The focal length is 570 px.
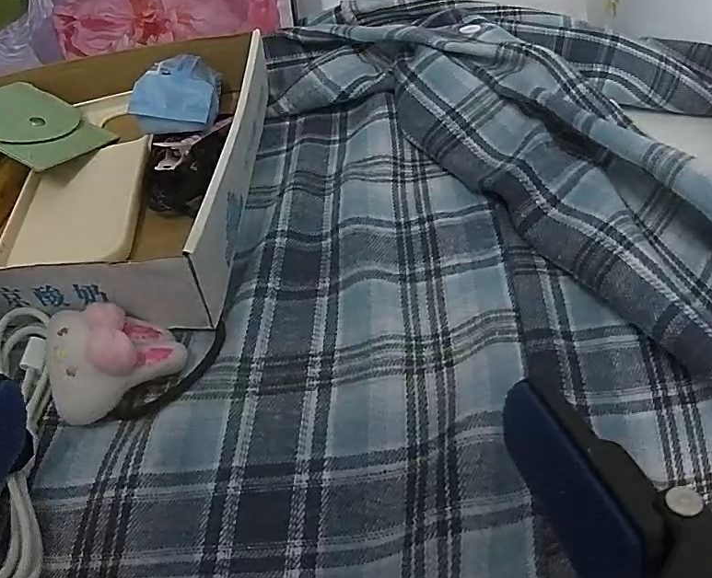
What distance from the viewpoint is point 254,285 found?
0.22 m

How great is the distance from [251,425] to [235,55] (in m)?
0.22

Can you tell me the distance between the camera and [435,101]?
10.35 inches

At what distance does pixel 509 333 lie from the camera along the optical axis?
0.20 metres

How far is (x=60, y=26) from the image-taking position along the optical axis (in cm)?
34.5

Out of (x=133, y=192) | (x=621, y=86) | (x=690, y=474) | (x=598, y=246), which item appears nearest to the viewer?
(x=690, y=474)

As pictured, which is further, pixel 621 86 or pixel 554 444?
pixel 621 86

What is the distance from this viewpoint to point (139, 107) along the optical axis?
24.1 centimetres

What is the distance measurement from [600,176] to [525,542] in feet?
0.48

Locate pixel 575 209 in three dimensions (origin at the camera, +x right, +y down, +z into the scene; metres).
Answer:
(0.089, -0.029, 0.215)

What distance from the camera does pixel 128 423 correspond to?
0.18 metres

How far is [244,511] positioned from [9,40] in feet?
1.33

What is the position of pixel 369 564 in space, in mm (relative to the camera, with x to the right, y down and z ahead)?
(6, 78, 146)

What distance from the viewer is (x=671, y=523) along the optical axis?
0.07 m

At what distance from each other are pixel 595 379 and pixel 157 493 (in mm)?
146

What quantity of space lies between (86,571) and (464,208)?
0.20m

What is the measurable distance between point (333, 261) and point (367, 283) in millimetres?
19

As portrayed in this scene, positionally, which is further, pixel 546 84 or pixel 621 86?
pixel 621 86

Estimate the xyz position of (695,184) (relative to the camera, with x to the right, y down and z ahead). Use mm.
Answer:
(131, -34, 184)

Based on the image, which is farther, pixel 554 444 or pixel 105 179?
pixel 105 179

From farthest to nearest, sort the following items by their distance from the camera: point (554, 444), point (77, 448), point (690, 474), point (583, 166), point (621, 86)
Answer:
1. point (621, 86)
2. point (583, 166)
3. point (77, 448)
4. point (690, 474)
5. point (554, 444)

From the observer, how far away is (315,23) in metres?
0.35

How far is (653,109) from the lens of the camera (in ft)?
0.91
